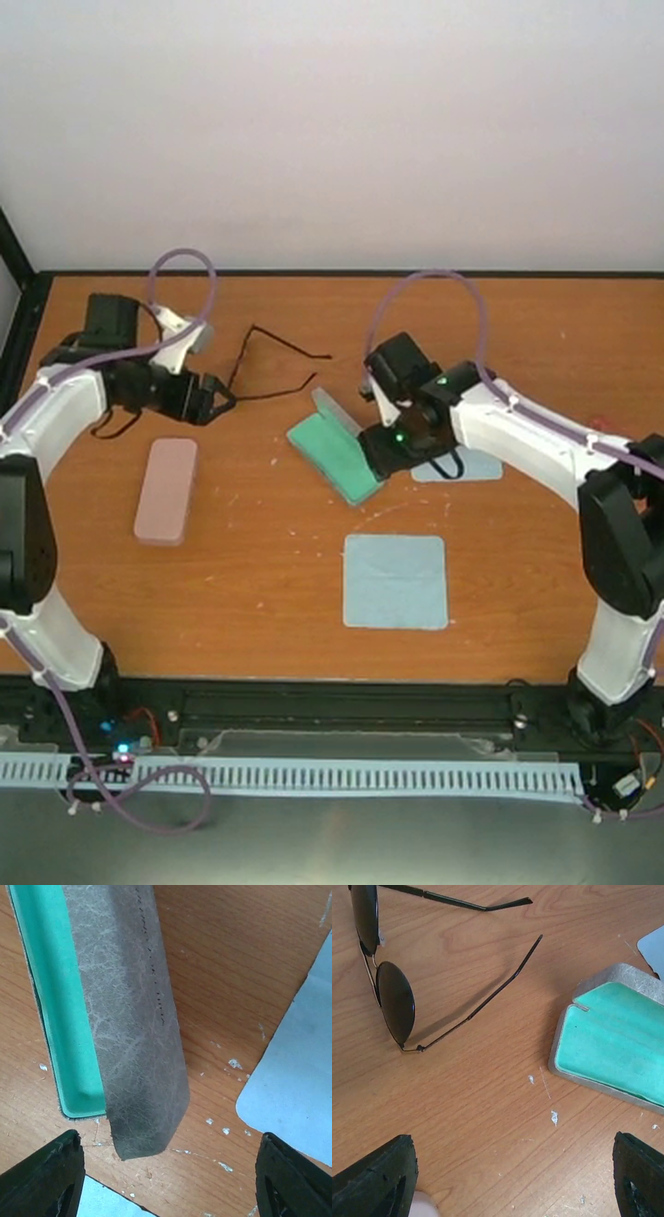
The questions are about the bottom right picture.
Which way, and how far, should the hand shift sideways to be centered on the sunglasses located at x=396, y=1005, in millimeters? left by 78 mm
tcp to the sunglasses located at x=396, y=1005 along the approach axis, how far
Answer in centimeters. 10.3 cm
